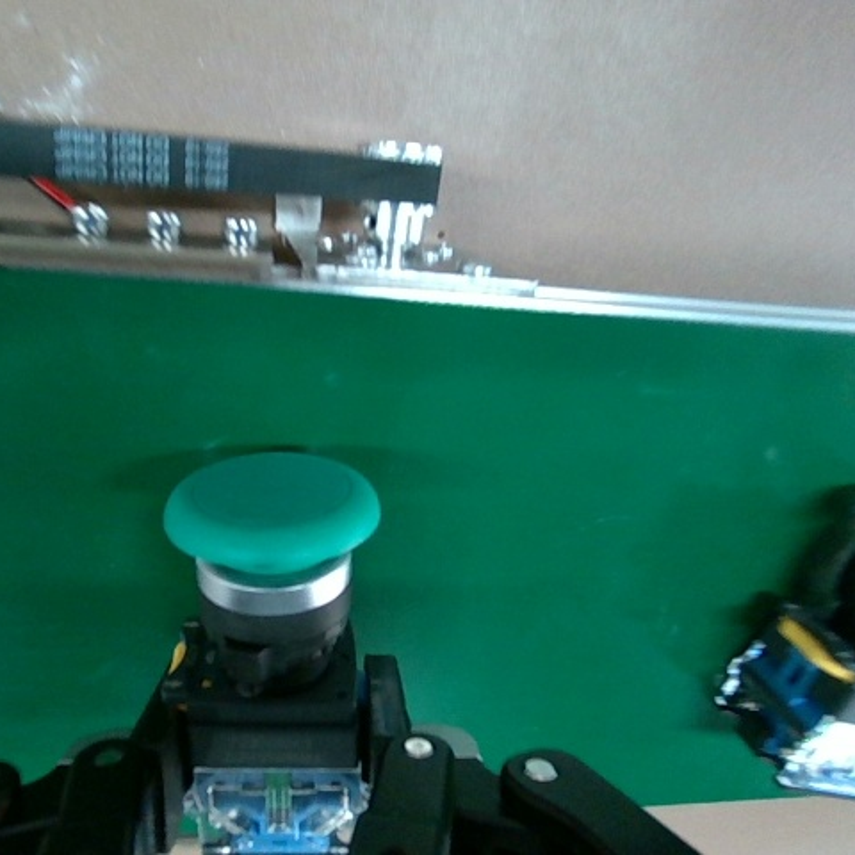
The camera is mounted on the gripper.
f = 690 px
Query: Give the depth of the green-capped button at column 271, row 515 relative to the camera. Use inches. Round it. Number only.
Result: 5
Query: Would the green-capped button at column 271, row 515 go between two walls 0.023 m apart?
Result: no
